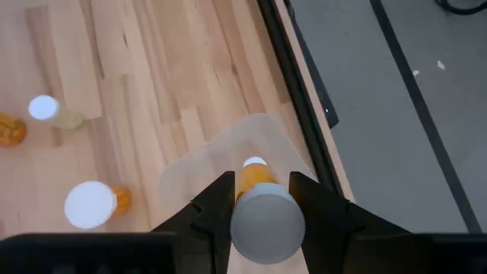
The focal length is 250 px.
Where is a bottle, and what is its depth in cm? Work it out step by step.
Position in the image: (12, 125)
Edge pixels: (13, 116), (13, 145)
Apparent span = 145 - 116 = 29 px
Real span: about 3.5 cm
Distance from the camera = focal length * real span / apparent span = 250 * 3.5 / 29 = 30.2 cm
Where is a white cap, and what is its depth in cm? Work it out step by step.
Position in the image: (268, 218)
Edge pixels: (243, 194), (288, 256)
Apparent span = sqrt((288 - 243)^2 + (256 - 194)^2) = 77 px
Real span: about 2.6 cm
Distance from the camera = focal length * real span / apparent span = 250 * 2.6 / 77 = 8.4 cm
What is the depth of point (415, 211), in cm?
115.7
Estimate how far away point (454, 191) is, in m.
1.195
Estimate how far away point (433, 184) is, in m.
1.192
